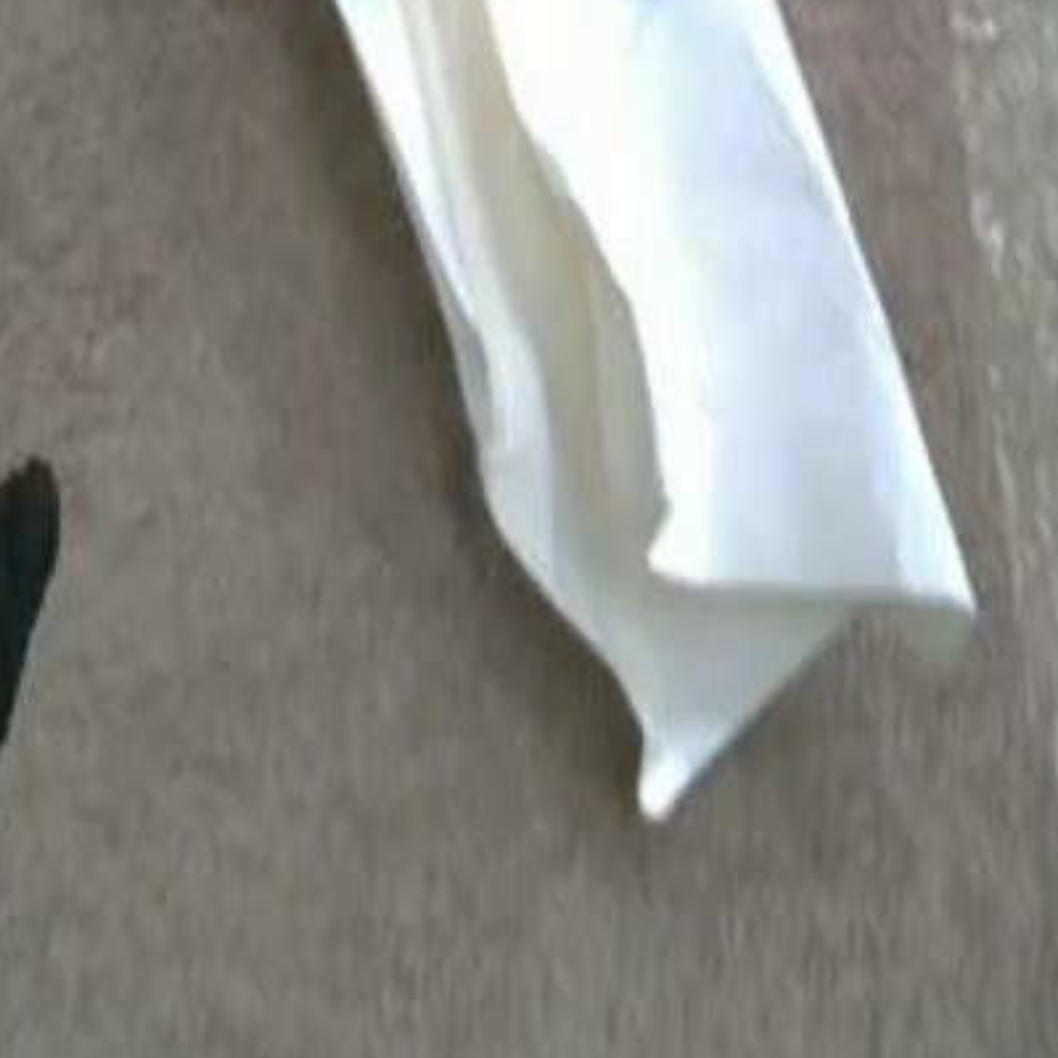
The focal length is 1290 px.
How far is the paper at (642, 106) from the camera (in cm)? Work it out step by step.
Actual span ≈ 7.9 cm
Endpoints: (404, 201), (793, 47)
Span in the image = √((793 − 404)² + (201 − 47)²) = 418 px
Depth = focal length × actual span ÷ span in the image = 1290 × 7.9 ÷ 418 = 24.4 cm
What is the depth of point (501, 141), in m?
0.253
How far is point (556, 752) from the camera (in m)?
0.272
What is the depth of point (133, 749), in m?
0.260
